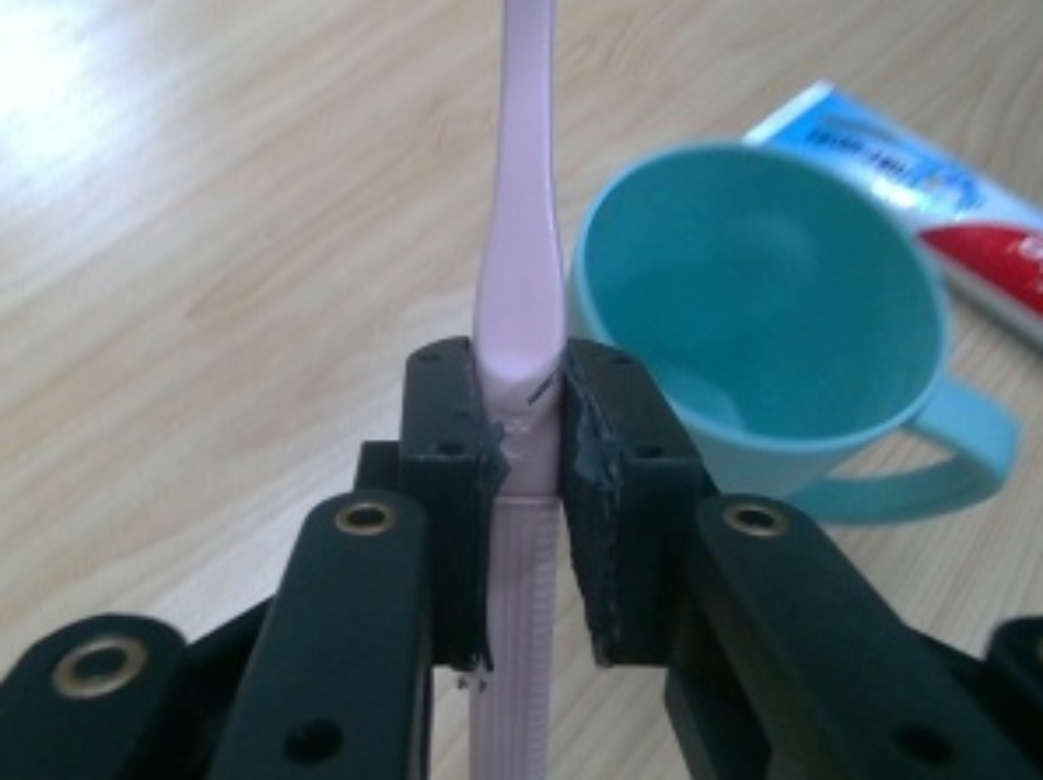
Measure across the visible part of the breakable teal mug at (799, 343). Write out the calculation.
Physical size ~ 12.0 cm
Edges: (634, 165), (953, 509)
Size in pixels = sqrt((953 - 634)**2 + (509 - 165)**2) = 469 px
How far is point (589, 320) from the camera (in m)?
0.17
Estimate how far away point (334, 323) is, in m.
0.28
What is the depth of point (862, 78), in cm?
35.3
